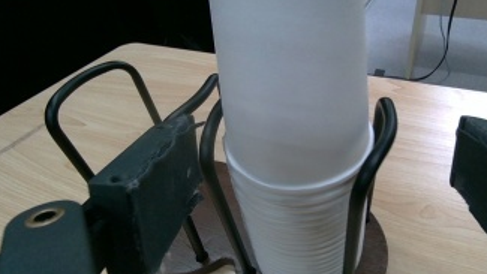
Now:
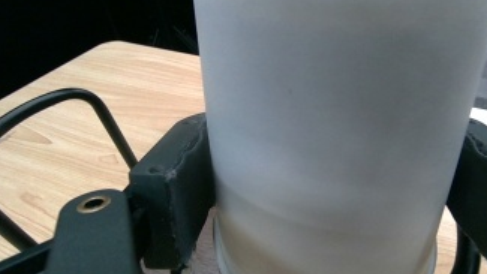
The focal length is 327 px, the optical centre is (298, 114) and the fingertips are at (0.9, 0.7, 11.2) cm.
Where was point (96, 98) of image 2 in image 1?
[133, 69]
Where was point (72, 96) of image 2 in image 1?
[114, 67]
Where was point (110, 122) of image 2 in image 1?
[144, 91]
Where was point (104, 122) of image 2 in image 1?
[139, 90]
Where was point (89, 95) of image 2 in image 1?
[127, 66]
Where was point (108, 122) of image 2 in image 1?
[143, 90]
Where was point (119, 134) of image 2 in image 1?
[151, 102]
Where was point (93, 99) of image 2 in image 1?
[131, 70]
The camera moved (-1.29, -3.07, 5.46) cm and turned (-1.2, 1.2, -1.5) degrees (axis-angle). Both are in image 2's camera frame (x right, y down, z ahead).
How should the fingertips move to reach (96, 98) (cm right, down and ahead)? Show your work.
Match in image 1: (133, 69)
Lens distortion: small
Without the rotation = (133, 69) rotated by (1.2, -1.2, 1.5) degrees = (125, 57)
Disparity in y = 57 - 98 = -41 px
Pixels from centre = 57 - 114 = -57 px
Depth = (focal length · move down - pixels from centre · move ahead) / disparity = (327 · (-3.07) - (-57) · 5.46) / (-41) = (-1003.89 - (-311.22)) / (-41) = -692.67 / (-41) = 16.9 cm
Right of the camera = (x - centre x) · depth / focal length = (96 - 298) · 16.9 / 327 = -10.4 cm
Down from the camera = (y - centre y) · depth / focal length = (98 - 114) · 16.9 / 327 = -0.8 cm
From the fingertips = (right, down, depth) - fingertips = (-10.4, -0.8, 16.9) - (0.9, 0.7, 11.2) = (-11.3, -1.5, 5.7) cm
Is that point where the fingertips would close? no
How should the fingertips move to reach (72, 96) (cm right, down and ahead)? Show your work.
Match in image 1: (114, 67)
Lens distortion: small
Without the rotation = (114, 67) rotated by (1.2, -1.2, 1.5) degrees = (106, 54)
Disparity in y = 54 - 96 = -42 px
Pixels from centre = 54 - 114 = -60 px
Depth = (focal length · move down - pixels from centre · move ahead) / disparity = (327 · (-3.07) - (-60) · 5.46) / (-42) = (-1003.89 - (-327.6)) / (-42) = -676.29 / (-42) = 16.1 cm
Right of the camera = (x - centre x) · depth / focal length = (72 - 298) · 16.1 / 327 = -11.1 cm
Down from the camera = (y - centre y) · depth / focal length = (96 - 114) · 16.1 / 327 = -0.9 cm
From the fingertips = (right, down, depth) - fingertips = (-11.1, -0.9, 16.1) - (0.9, 0.7, 11.2) = (-12.0, -1.6, 4.9) cm
Is that point where the fingertips would close? no
